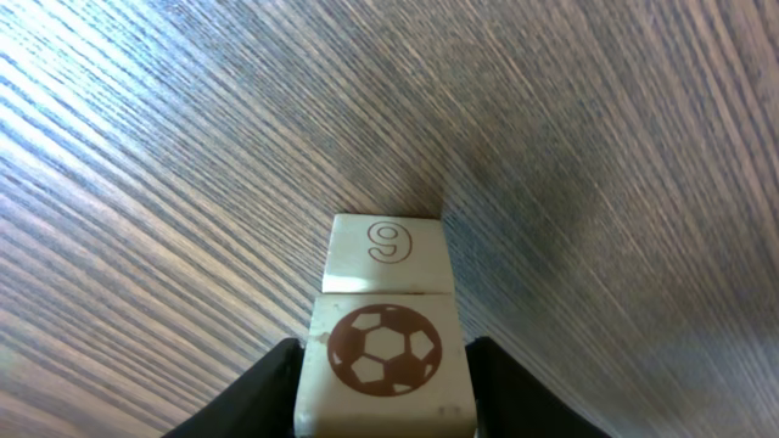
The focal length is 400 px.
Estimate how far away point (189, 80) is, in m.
0.09
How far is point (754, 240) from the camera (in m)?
0.12
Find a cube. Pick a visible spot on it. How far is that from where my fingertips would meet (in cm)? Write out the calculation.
Where the fingertips would meet: at (386, 359), depth ~ 9.5 cm
Cube: at (385, 377), depth ~ 6.8 cm
Forward = object depth - fingertip depth = 6.8 - 9.5 = -2.7 cm
Right of the fingertips ~ 0.0 cm
Down from the fingertips ~ -0.6 cm
Total distance = sqrt(forward**2 + right**2 + down**2) = sqrt((-2.7)**2 + 0.0**2 + (-0.6)**2) = 2.8 cm
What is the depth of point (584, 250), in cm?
12.1
